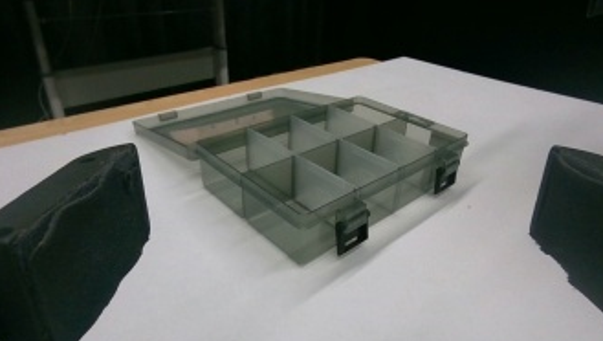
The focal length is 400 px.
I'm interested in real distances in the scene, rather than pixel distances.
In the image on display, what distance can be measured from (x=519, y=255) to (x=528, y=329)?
6.7cm

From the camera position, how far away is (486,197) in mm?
337

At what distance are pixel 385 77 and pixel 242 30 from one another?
1293mm

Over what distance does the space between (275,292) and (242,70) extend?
1763 mm

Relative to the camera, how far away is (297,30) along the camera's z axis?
6.314ft

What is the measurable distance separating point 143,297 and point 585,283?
0.217m

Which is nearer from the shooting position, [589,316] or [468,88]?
[589,316]

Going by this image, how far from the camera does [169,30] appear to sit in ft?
5.779

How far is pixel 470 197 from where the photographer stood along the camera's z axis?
1.102 feet

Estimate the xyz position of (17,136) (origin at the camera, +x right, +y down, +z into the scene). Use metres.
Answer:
(-0.297, -0.035, 0.422)

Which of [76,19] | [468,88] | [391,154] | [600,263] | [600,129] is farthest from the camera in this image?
[76,19]

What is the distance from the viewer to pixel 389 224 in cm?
29.8

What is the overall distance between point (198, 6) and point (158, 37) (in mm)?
225

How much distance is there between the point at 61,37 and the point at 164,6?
41.9cm

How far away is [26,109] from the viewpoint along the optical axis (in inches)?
63.17

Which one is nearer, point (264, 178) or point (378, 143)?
point (264, 178)

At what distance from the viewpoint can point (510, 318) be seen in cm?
22.2

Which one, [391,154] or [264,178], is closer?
[264,178]

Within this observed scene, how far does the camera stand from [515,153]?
421 millimetres

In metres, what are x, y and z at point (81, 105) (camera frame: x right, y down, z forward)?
(-0.891, -0.264, 1.633)

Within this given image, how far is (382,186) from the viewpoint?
10.77 inches

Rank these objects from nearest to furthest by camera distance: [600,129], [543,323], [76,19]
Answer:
[543,323], [600,129], [76,19]

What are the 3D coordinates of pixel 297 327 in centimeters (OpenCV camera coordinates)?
(-0.2, 8.4, 21.3)
